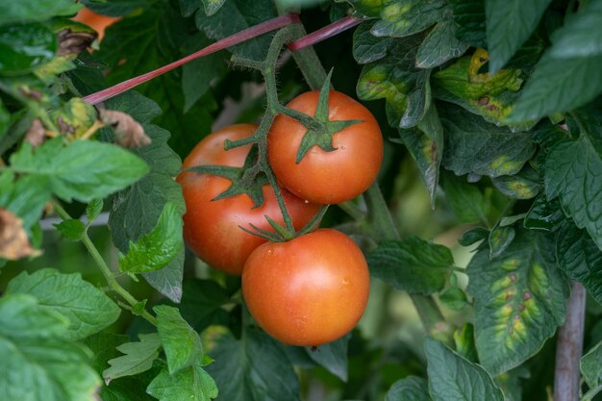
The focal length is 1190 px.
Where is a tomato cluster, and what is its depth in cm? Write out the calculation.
Location: (304, 263)
Edge pixels: (288, 105), (290, 343)
Apparent size = √((290 − 288)² + (343 − 105)²) = 238 px
Physical size ≈ 12.2 cm
Depth = focal length × physical size / apparent size = 1190 × 12.2 / 238 = 61.0 cm
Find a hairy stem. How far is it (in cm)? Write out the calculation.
Location: (105, 267)
Edge pixels: (54, 202), (155, 325)
Apparent size = √((155 − 54)² + (325 − 202)²) = 159 px
Physical size ≈ 7.5 cm
Depth = focal length × physical size / apparent size = 1190 × 7.5 / 159 = 56.1 cm
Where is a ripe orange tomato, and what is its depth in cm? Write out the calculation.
Location: (233, 211)
Edge pixels: (212, 134), (238, 274)
Apparent size = √((238 − 212)² + (274 − 134)²) = 142 px
Physical size ≈ 7.8 cm
Depth = focal length × physical size / apparent size = 1190 × 7.8 / 142 = 65.4 cm
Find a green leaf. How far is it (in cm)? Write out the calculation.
Location: (149, 192)
Edge pixels: (137, 94), (159, 290)
Apparent size = √((159 − 137)² + (290 − 94)²) = 197 px
Physical size ≈ 9.8 cm
Depth = focal length × physical size / apparent size = 1190 × 9.8 / 197 = 59.2 cm
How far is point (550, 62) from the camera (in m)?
0.480
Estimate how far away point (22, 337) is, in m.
0.468
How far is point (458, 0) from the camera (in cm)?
55.0
